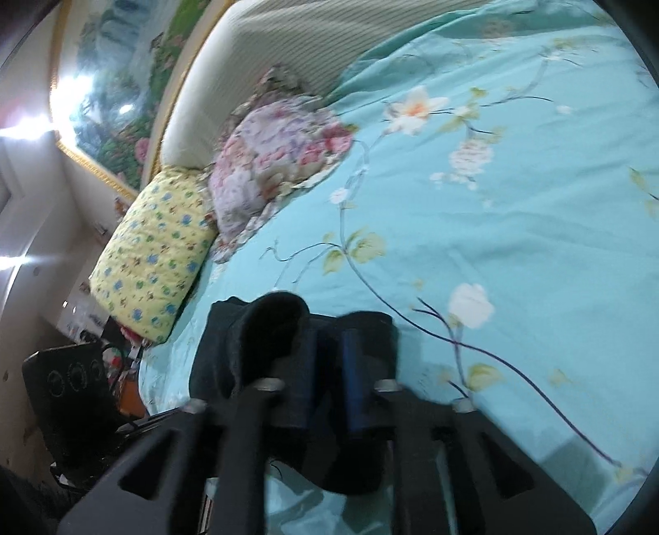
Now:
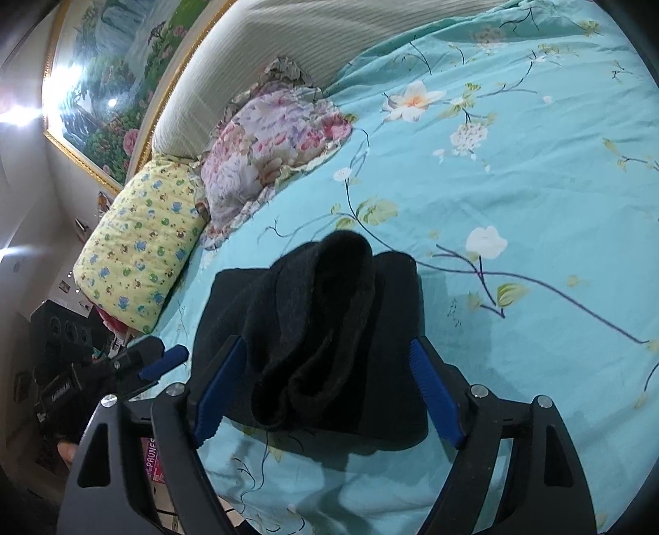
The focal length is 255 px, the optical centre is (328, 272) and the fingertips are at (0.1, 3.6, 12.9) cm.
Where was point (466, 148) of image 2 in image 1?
[466, 174]
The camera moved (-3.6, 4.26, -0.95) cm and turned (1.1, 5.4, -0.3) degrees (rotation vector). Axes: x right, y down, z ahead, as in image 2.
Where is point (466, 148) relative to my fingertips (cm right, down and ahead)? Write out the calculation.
In image 1: (466, 174)
Lens distortion: too large to triangulate
Depth by eye ~ 19.8 cm
Right of the camera ~ 13.3 cm
Down from the camera ~ -12.0 cm
Offset = (right, down, depth) - fingertips = (13.3, -12.0, 19.8) - (0.1, 3.6, 12.9) = (13.2, -15.6, 6.9) cm
Would closing now pinch that exact spot? no
